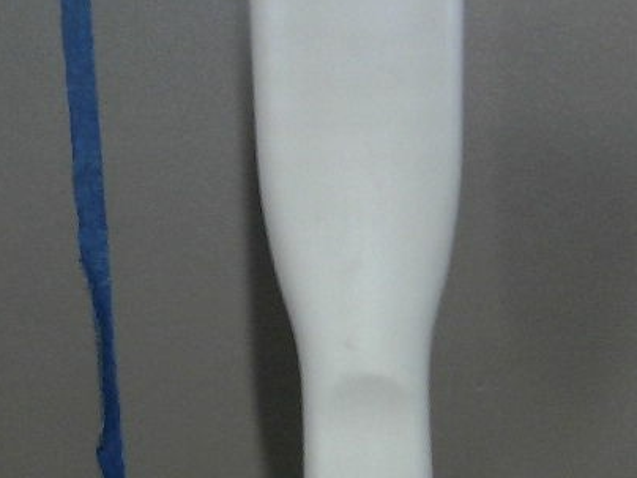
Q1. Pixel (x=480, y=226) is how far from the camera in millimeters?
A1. 238 mm.

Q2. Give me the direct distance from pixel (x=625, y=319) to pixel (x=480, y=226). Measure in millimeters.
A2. 57 mm.

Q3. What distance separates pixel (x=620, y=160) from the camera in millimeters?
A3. 239 mm.

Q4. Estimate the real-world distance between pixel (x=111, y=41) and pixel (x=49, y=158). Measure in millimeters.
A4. 42 mm.

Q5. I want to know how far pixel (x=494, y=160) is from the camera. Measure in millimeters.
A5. 238 mm.

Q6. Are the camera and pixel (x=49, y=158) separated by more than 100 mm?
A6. Yep.

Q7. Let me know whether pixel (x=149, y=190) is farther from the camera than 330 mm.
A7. Nope.

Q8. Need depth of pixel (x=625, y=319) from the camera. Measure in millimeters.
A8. 241 mm.

